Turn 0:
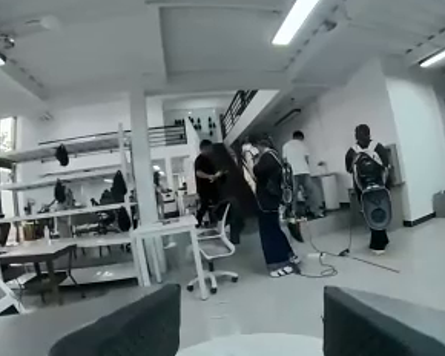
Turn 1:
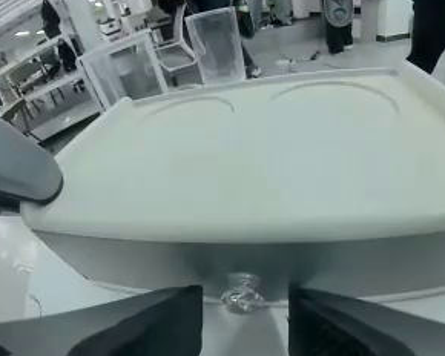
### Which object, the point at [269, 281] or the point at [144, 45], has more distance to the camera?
point at [144, 45]

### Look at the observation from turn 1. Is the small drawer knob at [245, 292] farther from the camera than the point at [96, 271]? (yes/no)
No

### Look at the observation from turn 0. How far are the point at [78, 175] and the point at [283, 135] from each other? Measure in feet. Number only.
13.7

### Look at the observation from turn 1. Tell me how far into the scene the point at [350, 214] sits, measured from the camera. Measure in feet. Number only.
0.2

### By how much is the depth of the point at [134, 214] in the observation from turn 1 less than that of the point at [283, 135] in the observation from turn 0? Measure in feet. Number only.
16.7

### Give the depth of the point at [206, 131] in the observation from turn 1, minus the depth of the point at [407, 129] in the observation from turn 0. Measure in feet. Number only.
-9.2

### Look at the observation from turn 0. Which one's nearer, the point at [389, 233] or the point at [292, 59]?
point at [389, 233]

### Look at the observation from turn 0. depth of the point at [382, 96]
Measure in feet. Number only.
10.0

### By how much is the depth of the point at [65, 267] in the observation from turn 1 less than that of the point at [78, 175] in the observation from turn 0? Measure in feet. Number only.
8.1

